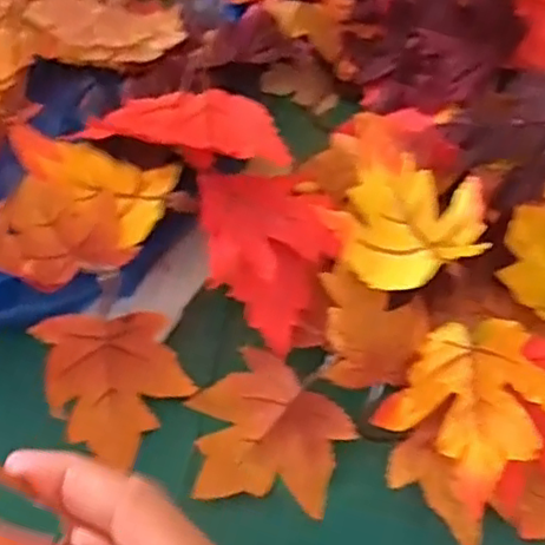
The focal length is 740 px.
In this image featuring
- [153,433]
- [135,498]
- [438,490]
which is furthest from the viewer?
[153,433]

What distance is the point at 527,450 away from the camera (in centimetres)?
35.5

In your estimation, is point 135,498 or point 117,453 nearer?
point 135,498

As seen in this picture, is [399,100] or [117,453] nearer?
[117,453]

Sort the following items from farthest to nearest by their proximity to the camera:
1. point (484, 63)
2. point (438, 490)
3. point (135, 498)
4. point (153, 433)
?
point (484, 63)
point (153, 433)
point (438, 490)
point (135, 498)

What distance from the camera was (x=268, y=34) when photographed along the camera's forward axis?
0.530 meters

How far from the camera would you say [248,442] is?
375 millimetres

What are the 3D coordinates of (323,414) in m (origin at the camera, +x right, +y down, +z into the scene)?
(0.026, 0.072, 0.369)

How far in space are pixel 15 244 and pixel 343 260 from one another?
0.174 m

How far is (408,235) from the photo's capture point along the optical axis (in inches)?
16.55

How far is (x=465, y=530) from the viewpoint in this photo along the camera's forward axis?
342 millimetres

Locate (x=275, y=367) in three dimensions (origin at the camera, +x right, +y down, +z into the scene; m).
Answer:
(0.001, 0.049, 0.376)

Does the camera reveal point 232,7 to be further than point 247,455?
Yes

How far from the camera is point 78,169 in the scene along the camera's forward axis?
0.440 metres

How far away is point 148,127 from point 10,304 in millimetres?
133

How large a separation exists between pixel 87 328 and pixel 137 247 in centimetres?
5.7

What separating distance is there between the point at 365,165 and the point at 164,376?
0.550 ft

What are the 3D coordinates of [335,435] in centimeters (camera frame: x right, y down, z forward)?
(3.2, 8.2, 36.9)

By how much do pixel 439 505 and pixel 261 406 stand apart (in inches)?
3.91

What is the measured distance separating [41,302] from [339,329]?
166mm

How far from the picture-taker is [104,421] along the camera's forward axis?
14.79 inches

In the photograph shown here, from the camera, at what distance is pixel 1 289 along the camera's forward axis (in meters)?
0.397

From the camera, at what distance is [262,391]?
0.378 m
